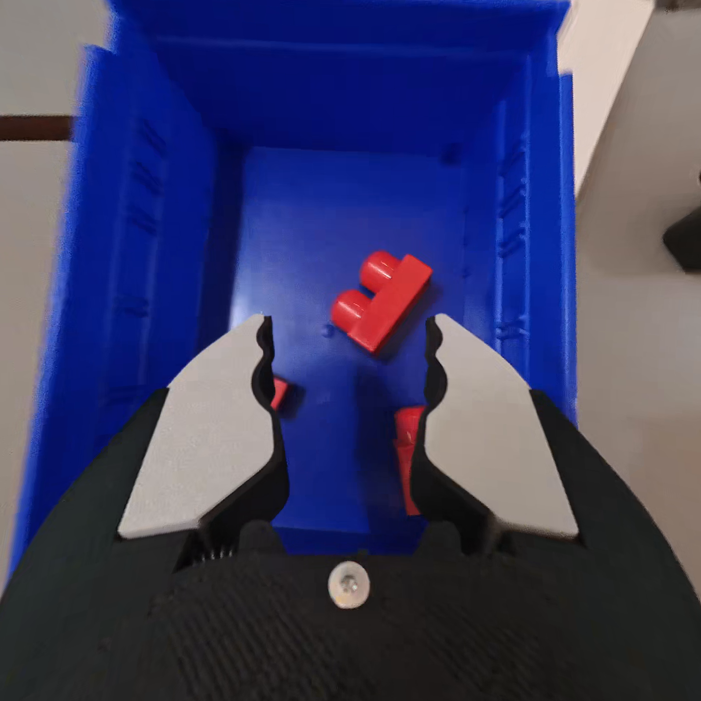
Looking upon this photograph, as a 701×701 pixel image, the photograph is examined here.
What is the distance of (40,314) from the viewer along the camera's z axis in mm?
247

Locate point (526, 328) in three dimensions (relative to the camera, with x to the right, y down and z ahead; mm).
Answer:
(84, -11, 170)

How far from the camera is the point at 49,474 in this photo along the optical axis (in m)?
0.145

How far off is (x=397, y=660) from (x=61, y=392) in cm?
16.3

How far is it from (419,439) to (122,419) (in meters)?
0.168

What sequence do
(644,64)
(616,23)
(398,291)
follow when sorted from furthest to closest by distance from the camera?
1. (644,64)
2. (616,23)
3. (398,291)

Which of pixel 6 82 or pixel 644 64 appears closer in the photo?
pixel 6 82

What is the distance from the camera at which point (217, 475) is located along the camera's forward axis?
0.230ft

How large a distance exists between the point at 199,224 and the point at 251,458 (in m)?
0.213

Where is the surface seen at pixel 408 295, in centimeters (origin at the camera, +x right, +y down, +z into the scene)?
(3.5, -3.4, 21.2)

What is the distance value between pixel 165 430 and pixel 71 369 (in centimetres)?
10.6

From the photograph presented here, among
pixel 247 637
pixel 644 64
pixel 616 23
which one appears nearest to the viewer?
pixel 247 637

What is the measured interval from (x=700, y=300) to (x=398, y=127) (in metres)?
0.313

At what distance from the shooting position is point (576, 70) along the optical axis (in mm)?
256

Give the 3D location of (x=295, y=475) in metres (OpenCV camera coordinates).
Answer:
(-0.036, 0.082, 0.238)

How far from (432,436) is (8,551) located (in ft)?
1.012

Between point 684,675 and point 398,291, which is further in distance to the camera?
point 398,291

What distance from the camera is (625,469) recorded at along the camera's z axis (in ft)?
1.005

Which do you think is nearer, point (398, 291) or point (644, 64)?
point (398, 291)

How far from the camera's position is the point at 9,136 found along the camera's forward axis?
255 millimetres

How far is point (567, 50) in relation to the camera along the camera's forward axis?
257 mm

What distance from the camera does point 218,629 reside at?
47mm

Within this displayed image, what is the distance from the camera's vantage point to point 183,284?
22.5 centimetres
